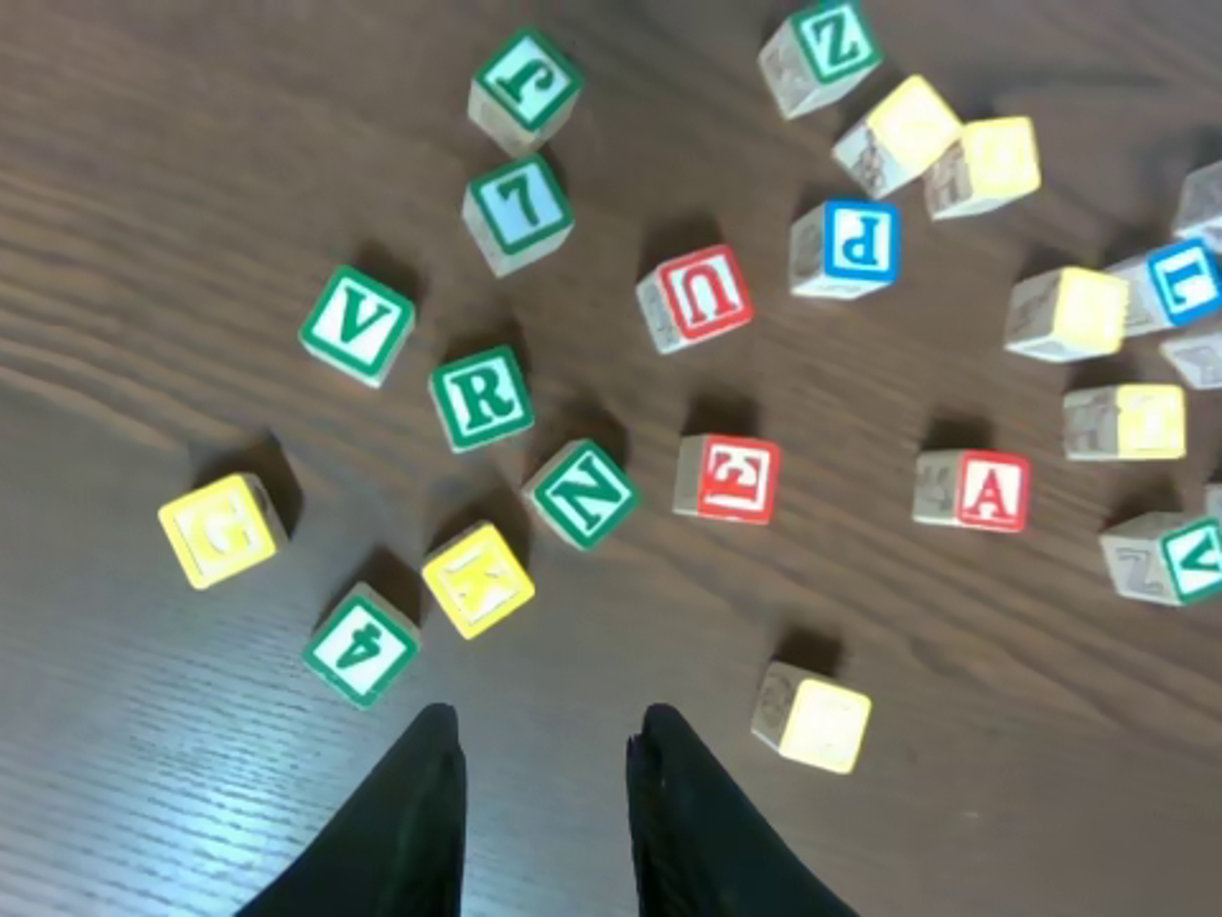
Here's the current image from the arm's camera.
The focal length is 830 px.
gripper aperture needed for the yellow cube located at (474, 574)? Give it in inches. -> My estimate is 1.2 inches.
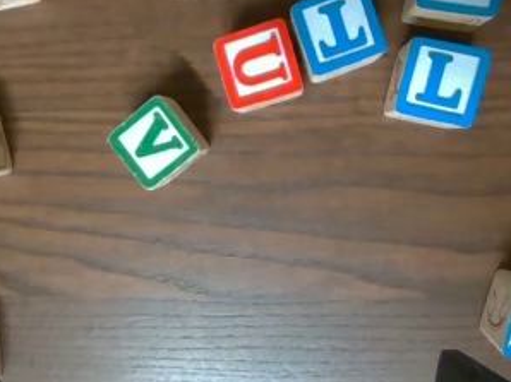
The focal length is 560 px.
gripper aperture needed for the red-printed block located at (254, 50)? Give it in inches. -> My estimate is 1.2 inches.
